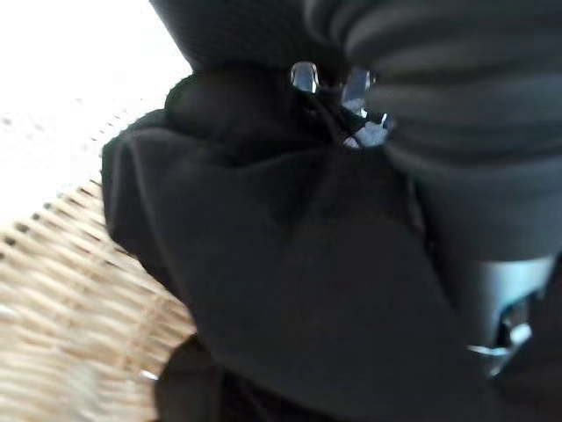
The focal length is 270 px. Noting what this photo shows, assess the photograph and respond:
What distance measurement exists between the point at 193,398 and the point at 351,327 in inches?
2.06

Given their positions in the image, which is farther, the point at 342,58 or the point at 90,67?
the point at 90,67

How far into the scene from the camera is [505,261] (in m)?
0.06

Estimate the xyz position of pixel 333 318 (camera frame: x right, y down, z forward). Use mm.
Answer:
(11, 21, 63)

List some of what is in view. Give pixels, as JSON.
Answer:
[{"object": "bunched black garment", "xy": [290, 264]}]

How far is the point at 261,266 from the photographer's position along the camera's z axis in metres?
0.07

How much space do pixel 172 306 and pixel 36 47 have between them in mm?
128

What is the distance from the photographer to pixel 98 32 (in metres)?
0.13

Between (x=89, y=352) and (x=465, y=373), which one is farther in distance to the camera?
(x=89, y=352)

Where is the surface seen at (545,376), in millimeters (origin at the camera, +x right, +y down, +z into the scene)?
(97, 57, 101)

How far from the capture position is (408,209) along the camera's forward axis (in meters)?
0.07

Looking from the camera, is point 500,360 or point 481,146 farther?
point 500,360

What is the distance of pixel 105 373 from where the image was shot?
0.09m

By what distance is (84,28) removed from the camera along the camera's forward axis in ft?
0.43

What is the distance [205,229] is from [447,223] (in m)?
0.06

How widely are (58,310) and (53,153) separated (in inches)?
2.40

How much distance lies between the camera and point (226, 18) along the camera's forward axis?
0.248ft

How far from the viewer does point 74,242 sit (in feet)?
0.33
